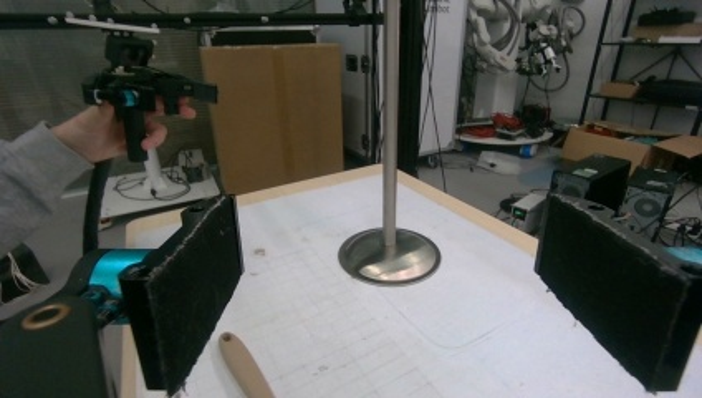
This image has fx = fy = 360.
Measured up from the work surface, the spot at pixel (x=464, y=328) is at 0 mm.
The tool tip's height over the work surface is 241 mm.
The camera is 294 mm above the work surface.
